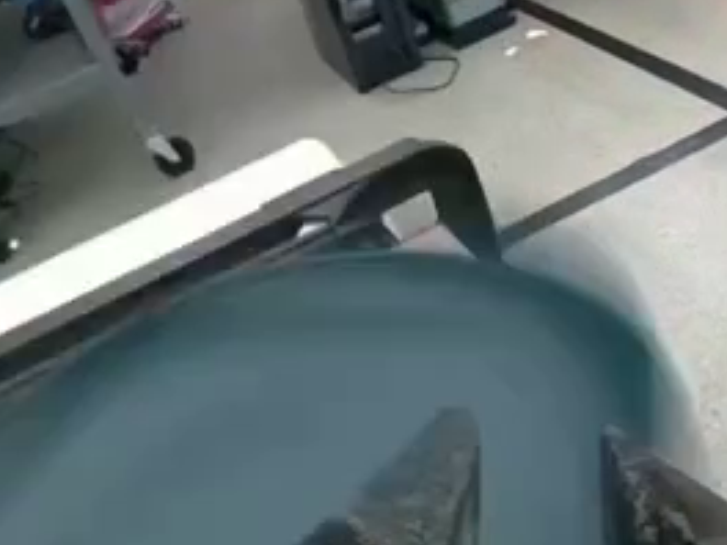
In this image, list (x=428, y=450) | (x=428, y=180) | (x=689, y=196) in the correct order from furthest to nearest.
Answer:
(x=689, y=196) > (x=428, y=180) > (x=428, y=450)

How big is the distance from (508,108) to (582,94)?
0.196 meters

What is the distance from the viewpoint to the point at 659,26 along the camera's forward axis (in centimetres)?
239.3

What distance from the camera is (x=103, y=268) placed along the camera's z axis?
62.4cm

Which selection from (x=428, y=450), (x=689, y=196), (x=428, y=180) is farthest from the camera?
(x=689, y=196)

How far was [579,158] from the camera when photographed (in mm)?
2046

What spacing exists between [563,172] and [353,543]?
2027mm

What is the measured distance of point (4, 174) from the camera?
3010mm

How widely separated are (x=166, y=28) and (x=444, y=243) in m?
3.302

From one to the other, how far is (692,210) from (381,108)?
3.448 feet

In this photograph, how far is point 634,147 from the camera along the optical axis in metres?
2.010

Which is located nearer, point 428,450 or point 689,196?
point 428,450

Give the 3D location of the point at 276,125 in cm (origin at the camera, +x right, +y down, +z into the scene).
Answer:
(-24.9, -43.5, 268.1)

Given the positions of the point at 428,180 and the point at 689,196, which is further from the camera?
the point at 689,196

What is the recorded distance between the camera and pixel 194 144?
2.757 meters

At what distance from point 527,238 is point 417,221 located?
1357 mm

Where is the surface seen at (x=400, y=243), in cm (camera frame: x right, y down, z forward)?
(2.4, -1.8, 55.4)

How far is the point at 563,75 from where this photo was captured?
93.12 inches

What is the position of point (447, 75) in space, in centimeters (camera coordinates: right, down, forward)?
(24.8, -56.8, 257.4)

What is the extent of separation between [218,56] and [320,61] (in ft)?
1.638

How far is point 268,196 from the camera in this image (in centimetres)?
62.7

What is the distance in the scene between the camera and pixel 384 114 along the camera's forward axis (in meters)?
2.516
